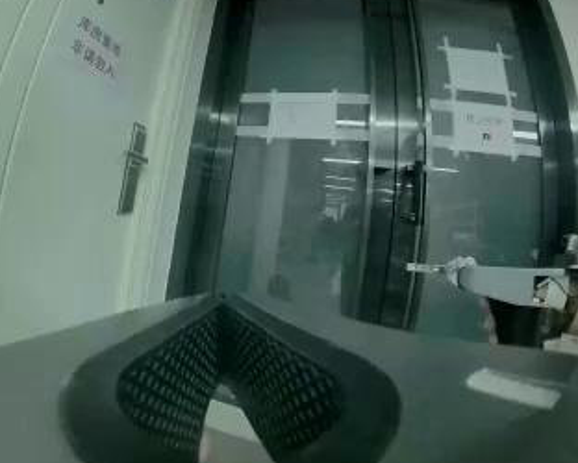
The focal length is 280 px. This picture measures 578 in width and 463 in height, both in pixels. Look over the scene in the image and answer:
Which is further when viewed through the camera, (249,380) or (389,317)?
(389,317)

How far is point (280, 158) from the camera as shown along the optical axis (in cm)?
128.4

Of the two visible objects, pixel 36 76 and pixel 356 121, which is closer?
pixel 36 76

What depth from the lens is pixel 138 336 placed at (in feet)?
0.250

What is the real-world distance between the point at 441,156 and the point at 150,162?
122.0cm

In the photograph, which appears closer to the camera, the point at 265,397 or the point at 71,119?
the point at 265,397

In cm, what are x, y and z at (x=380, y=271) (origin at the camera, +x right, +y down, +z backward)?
(38.5, 17.3, -121.7)

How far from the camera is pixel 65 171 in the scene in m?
0.581

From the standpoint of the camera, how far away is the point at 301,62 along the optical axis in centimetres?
124.4

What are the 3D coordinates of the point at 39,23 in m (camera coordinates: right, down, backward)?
(-0.555, -0.457, -0.351)

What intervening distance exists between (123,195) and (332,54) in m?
1.177

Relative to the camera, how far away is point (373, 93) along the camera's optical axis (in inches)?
46.56

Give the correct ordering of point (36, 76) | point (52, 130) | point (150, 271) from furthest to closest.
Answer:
point (150, 271) > point (52, 130) > point (36, 76)

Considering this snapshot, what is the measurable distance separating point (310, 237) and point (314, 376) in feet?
3.983

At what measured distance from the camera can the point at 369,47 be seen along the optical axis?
1175 millimetres

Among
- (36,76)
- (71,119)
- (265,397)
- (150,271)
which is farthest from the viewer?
(150,271)

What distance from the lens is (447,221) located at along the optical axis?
1.182 metres

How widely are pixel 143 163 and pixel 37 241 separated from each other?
18.61 inches

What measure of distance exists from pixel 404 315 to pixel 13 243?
1.383 m

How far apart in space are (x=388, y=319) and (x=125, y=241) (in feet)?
3.627

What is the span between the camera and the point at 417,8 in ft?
3.746

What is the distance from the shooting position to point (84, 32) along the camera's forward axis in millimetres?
482

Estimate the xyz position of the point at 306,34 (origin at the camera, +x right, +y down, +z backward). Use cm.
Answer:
(13.7, -100.6, -123.3)
